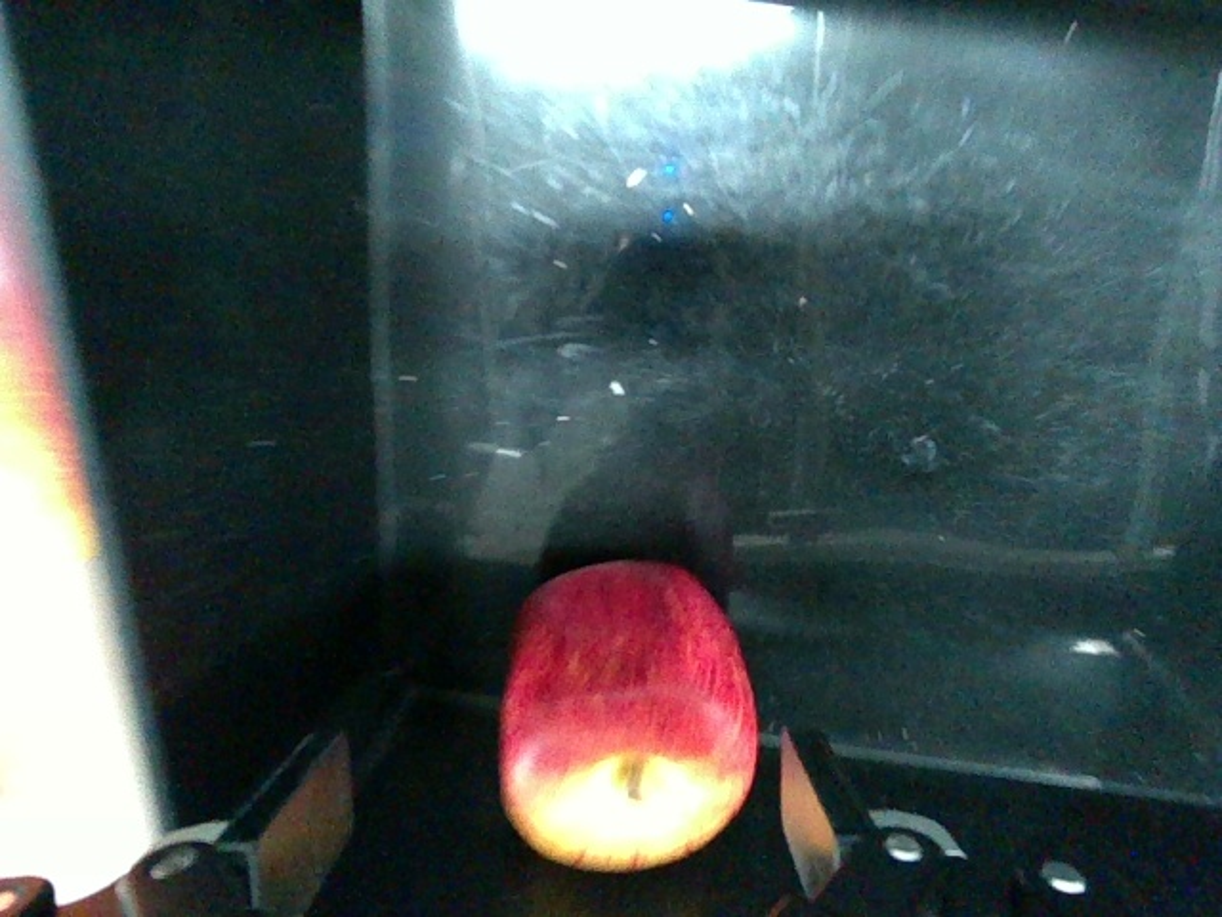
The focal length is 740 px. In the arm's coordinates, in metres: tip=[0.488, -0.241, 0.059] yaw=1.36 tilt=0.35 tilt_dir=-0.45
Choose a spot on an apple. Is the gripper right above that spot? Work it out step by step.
Apple: pixel (631, 726)
Spot straight below the gripper: (575, 722)
Offset right in the picture ~ 0.013 m
Offset up in the picture ~ 0.000 m
Picture right, in the arm's axes = (cos(yaw), sin(yaw)) = (cos(1.36), sin(1.36)) = (0.209, 0.978)
Picture up, in the arm's axes = (-sin(yaw), cos(yaw)) = (-0.978, 0.209)
Move = offset right * picture right + offset up * picture up = 0.013 * (0.209, 0.978) + 0.000 * (-0.978, 0.209) = (0.003, 0.013) m
New position = tip + move = (0.488, -0.241) + (0.003, 0.013) = (0.491, -0.228) m
Length of the move = sqrt(0.003**2 + 0.013**2) = 0.013 m
Lined up (within 0.02 m)? 0.013 < 0.02, so yes
